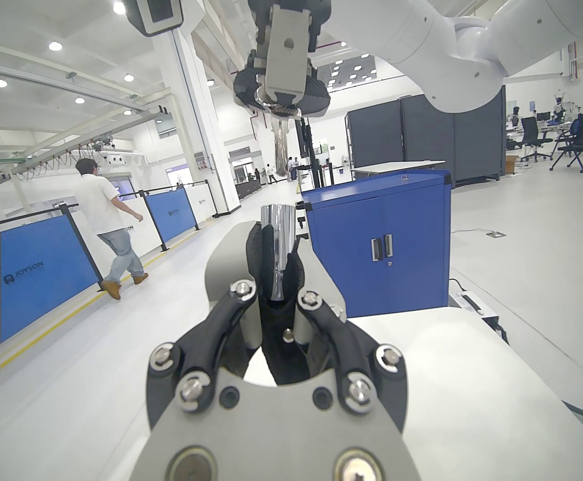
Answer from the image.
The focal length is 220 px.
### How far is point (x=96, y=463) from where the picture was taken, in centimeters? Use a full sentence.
From the viewpoint of this photo, point (x=96, y=463) is 80.9 centimetres away.

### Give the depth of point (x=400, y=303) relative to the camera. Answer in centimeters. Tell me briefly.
The camera's distance to point (x=400, y=303) comes out to 110.0 centimetres.

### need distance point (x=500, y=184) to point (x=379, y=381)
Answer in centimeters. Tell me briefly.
Going straight from point (x=500, y=184) to point (x=379, y=381) covers 498.8 centimetres.

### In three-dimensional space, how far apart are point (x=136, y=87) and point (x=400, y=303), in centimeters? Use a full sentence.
The actual distance between point (x=136, y=87) and point (x=400, y=303) is close to 673.4 centimetres.

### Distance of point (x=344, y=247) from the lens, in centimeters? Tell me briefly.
The z-distance from the camera to point (x=344, y=247) is 100.3 centimetres.

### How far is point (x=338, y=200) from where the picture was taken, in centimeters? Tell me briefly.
Looking through the camera, point (x=338, y=200) is about 93.8 centimetres away.

